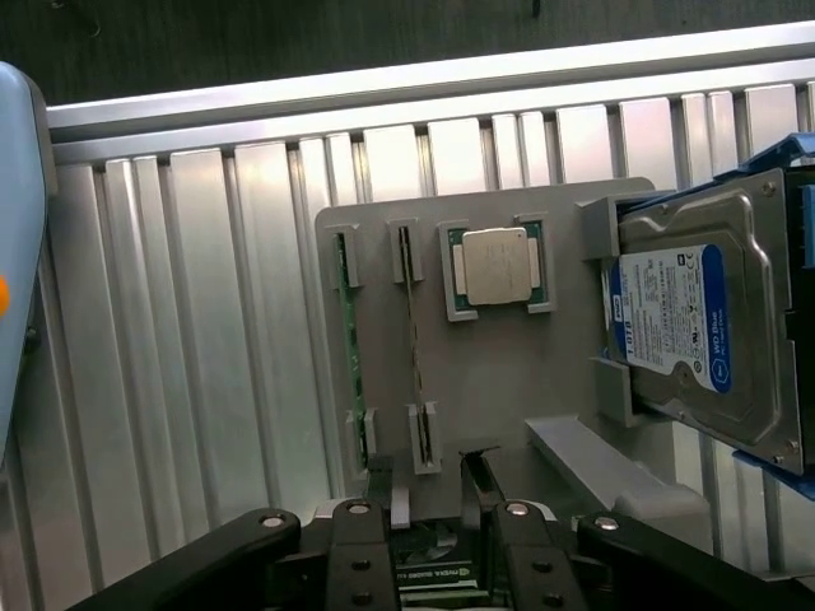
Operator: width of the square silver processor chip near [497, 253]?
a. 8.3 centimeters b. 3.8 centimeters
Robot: b.
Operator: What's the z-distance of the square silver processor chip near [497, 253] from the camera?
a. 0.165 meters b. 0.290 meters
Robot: b.
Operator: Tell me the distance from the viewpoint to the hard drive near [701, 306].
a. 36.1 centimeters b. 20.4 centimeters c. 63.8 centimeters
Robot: b.
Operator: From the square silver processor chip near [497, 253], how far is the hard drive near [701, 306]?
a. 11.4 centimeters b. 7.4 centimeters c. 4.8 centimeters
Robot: a.
